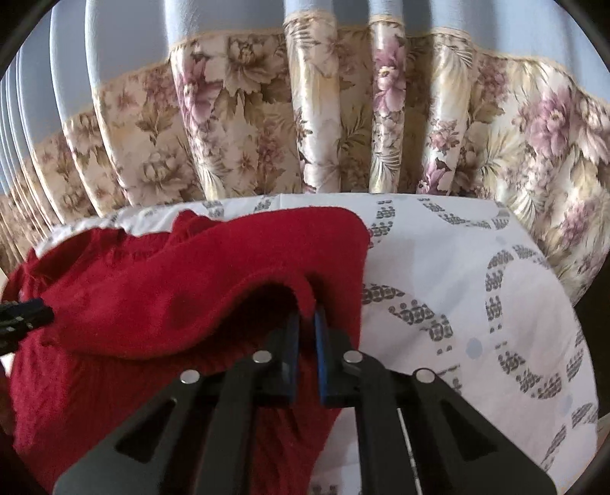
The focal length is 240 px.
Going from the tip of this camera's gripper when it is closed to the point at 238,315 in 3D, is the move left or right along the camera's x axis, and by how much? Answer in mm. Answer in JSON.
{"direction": "left", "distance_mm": 42}

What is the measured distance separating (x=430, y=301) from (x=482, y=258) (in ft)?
0.292

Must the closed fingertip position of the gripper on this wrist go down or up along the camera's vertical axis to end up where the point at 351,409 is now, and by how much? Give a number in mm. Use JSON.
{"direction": "down", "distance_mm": 61}

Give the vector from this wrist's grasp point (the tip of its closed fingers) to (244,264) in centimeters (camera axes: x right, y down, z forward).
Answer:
(-4.2, -2.8, 2.4)

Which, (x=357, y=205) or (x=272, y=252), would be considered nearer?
(x=272, y=252)

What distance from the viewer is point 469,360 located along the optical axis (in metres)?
0.125

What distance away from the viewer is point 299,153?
1.198ft

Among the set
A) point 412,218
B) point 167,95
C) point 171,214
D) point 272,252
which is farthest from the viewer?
point 167,95

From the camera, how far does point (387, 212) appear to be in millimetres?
253

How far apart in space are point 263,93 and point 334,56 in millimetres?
180

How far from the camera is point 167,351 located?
0.120 meters

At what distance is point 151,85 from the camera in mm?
306

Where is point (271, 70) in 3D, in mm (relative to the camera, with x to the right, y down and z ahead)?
(-64, -342, 344)

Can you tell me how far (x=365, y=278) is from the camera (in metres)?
0.188

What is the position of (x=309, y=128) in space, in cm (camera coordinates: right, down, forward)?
(0.6, -18.2, 31.5)

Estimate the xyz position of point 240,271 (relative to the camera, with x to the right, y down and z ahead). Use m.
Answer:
(-0.043, 0.014, 0.150)

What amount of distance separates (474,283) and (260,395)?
0.199m

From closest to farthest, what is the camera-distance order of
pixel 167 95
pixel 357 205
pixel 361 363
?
pixel 361 363
pixel 357 205
pixel 167 95

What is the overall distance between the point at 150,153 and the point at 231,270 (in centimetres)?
42.9

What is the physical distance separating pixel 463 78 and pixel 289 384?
0.417m

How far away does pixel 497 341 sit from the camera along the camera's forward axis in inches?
5.04

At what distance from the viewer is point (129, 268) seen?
0.193m

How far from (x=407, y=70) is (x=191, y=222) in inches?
16.18

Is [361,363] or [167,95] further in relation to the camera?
[167,95]

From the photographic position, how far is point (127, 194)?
397mm

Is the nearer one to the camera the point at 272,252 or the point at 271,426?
the point at 271,426

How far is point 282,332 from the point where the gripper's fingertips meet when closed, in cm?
4.1
